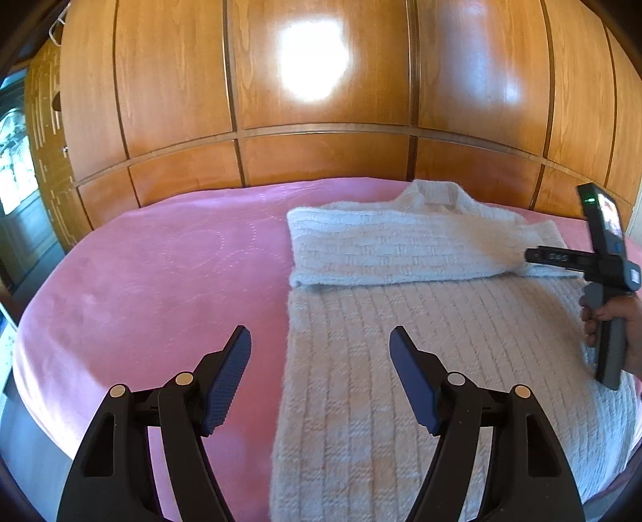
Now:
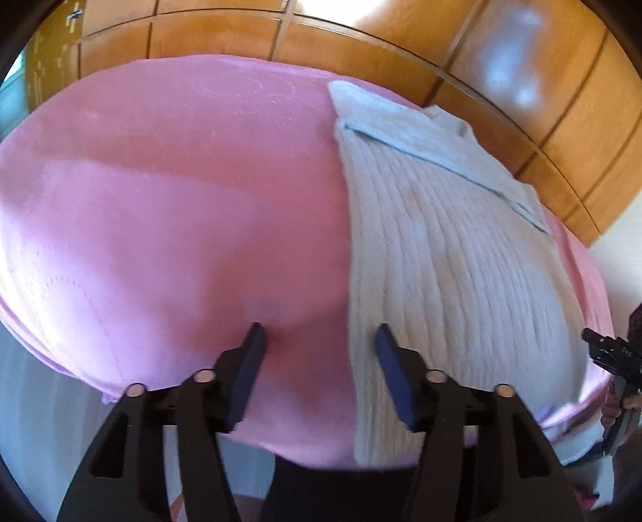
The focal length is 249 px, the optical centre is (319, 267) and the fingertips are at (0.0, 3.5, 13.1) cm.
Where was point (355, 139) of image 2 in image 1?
[306, 302]
